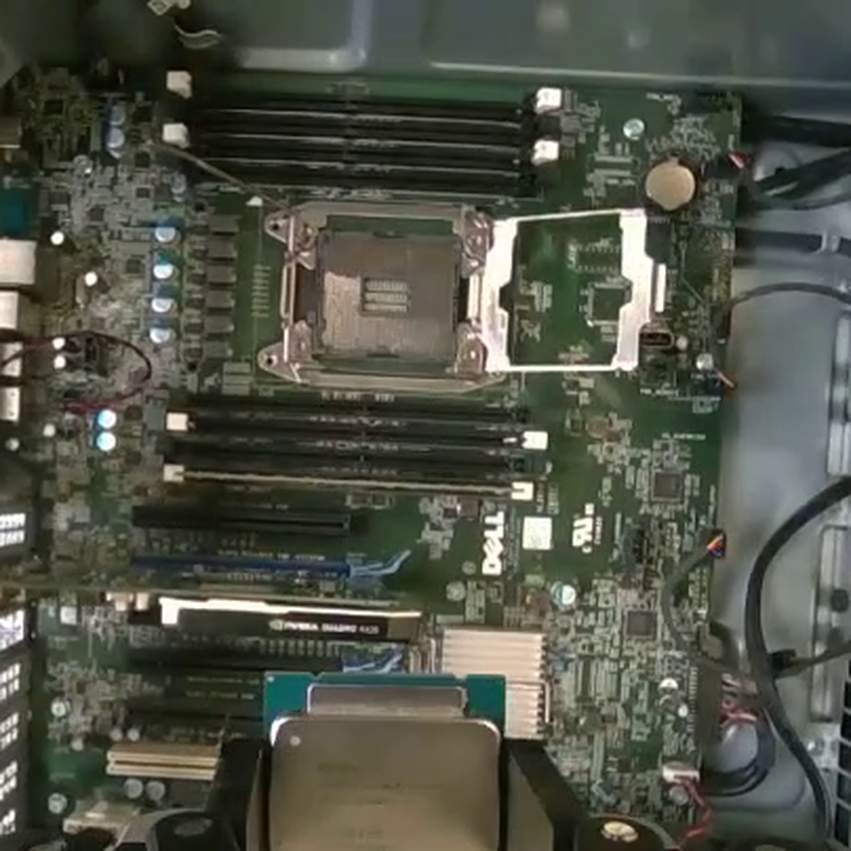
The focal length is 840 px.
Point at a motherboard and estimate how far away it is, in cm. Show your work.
Position in the image: (386, 384)
Opposite edges: (27, 444), (717, 459)
Size in the image = sqrt((717 - 27)^2 + (459 - 444)^2) = 690 px
True size ≈ 29.1 cm
Distance from the camera = focal length * true size / size in the image = 840 * 29.1 / 690 = 35.4 cm
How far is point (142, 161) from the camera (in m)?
0.345
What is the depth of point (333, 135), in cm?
34.3
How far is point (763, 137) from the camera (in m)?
0.358
